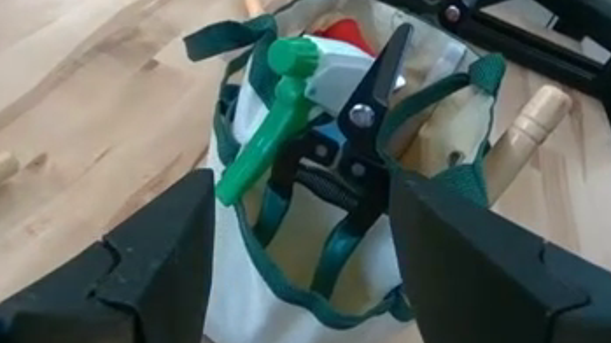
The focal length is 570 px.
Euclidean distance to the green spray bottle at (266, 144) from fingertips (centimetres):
11.6
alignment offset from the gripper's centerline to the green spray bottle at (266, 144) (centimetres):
0.5 left and 4.0 down
